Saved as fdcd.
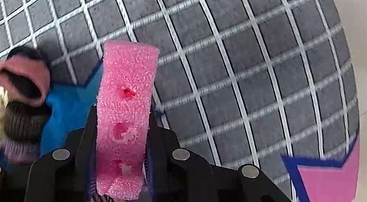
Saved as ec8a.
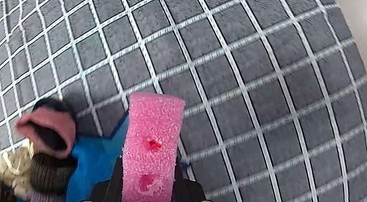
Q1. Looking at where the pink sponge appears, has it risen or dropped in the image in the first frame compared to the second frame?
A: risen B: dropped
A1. A

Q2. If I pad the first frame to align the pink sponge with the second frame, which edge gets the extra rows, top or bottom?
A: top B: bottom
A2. A

